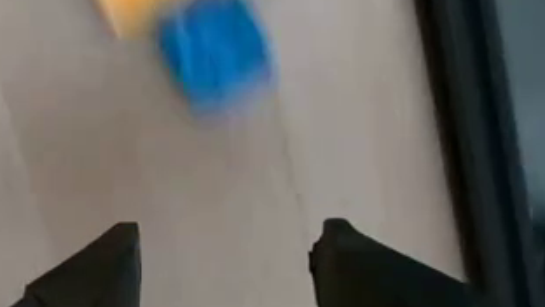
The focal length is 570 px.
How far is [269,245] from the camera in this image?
0.225 m

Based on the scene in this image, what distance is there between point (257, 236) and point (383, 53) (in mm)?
86

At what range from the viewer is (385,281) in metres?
0.084

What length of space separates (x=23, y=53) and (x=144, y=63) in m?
0.043

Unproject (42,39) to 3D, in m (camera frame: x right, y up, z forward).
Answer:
(-0.081, 0.041, 0.190)

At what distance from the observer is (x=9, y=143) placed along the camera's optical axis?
0.191 m

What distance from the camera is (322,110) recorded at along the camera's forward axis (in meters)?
0.225

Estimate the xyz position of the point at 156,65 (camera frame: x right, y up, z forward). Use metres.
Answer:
(-0.043, 0.032, 0.204)

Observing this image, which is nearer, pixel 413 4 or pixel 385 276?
pixel 385 276

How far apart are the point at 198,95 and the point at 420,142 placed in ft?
0.316

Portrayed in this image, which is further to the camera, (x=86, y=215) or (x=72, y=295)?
(x=86, y=215)

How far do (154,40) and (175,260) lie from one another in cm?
8.3

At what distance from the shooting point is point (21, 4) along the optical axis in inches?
7.35

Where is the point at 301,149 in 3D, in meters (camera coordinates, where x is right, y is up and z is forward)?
(0.010, 0.002, 0.224)

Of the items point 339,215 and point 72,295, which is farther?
point 339,215

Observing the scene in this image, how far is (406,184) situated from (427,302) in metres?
0.165

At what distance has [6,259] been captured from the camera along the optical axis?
196mm

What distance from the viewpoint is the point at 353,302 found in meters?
0.091

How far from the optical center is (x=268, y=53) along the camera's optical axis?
7.67 inches

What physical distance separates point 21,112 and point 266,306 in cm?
12.0

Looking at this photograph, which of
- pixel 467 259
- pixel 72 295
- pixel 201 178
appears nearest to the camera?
pixel 72 295

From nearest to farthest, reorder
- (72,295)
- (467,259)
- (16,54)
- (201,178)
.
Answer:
(72,295) < (16,54) < (201,178) < (467,259)

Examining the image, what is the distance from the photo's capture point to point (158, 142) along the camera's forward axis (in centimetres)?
20.7
